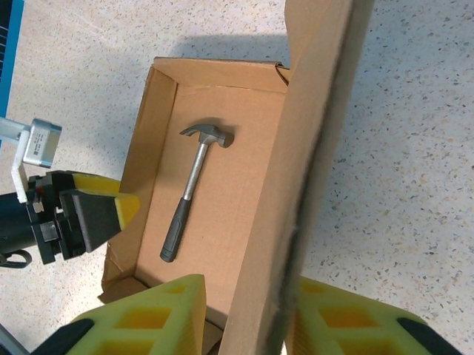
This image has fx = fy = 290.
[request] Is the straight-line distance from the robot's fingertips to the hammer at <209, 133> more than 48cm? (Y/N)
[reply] N.
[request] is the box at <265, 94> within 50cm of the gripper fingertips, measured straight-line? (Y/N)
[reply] Y.
